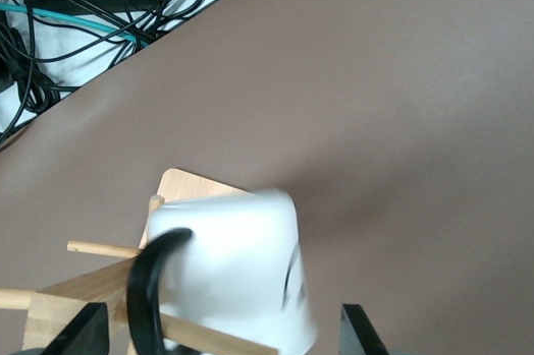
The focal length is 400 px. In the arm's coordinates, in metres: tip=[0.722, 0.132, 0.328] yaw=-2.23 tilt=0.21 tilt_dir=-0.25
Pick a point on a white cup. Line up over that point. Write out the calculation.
White cup: pixel (231, 281)
Going straight down, the gripper lands at: (235, 306)
Error right in the picture ≈ -0.002 m
Error up in the picture ≈ 0.012 m
Picture right, in the arm's axes = (cos(yaw), sin(yaw)) = (cos(-2.23), sin(-2.23)) = (-0.612, -0.790)
Picture up, in the arm's axes = (-sin(yaw), cos(yaw)) = (0.790, -0.612)
Move = error right × picture right + error up × picture up = -0.002 × (-0.612, -0.790) + 0.012 × (0.790, -0.612) = (0.011, -0.006) m
Target = tip + move = (0.722, 0.132) + (0.011, -0.006) = (0.733, 0.126) m
Distance to move = √(0.011² + (-0.006)²) = 0.013 m
Lined up before moving (within 0.02 m)? 0.013 < 0.02, so yes
